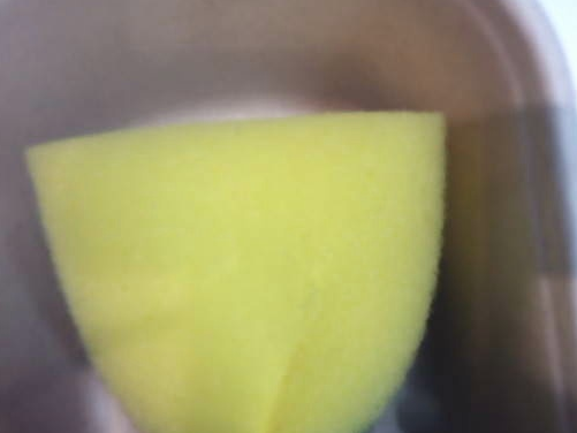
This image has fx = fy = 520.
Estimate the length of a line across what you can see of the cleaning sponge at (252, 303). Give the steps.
True size ≈ 6.2 cm
Edge pixels: (72, 317), (435, 289)
Apparent size = sqrt((435 - 72)^2 + (317 - 289)^2) = 364 px
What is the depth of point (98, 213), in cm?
8.4
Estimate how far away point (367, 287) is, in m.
0.082
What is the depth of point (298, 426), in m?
0.081
